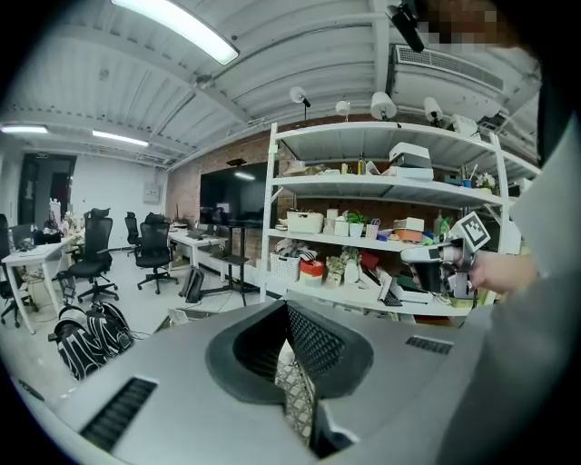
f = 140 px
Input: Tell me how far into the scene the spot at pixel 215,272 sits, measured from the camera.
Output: The spot at pixel 215,272 sits about 2.456 metres away.
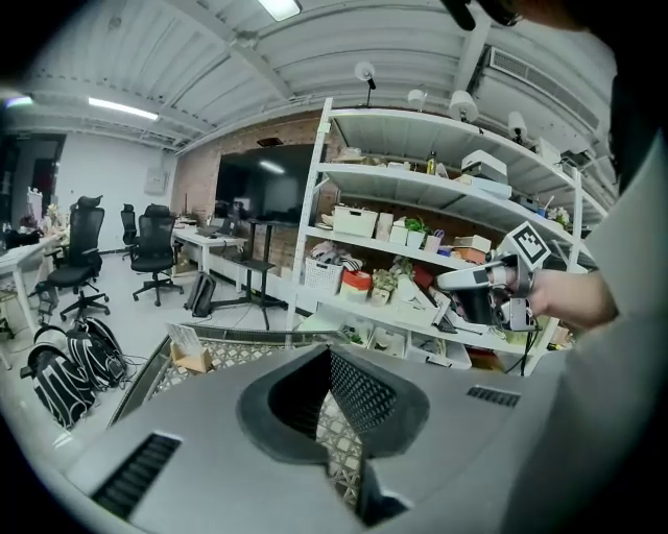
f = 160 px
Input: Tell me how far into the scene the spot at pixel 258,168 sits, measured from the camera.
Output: The spot at pixel 258,168 sits about 1.236 metres away.
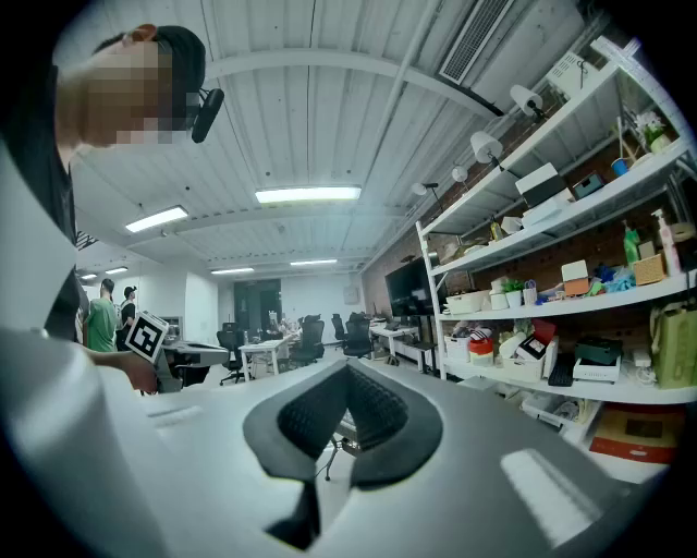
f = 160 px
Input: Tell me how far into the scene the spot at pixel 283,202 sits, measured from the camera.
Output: The spot at pixel 283,202 sits about 2.313 metres away.
